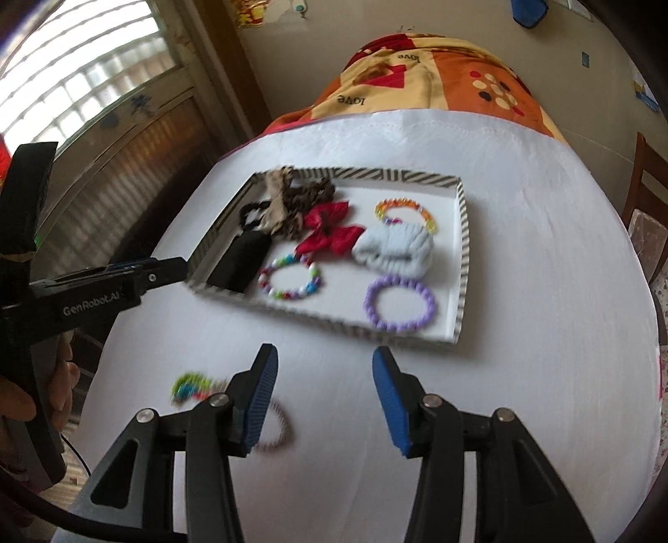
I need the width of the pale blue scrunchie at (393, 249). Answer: About 5.3 centimeters
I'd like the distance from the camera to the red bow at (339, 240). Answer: About 27.3 centimeters
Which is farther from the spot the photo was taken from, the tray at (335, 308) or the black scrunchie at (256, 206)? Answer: The black scrunchie
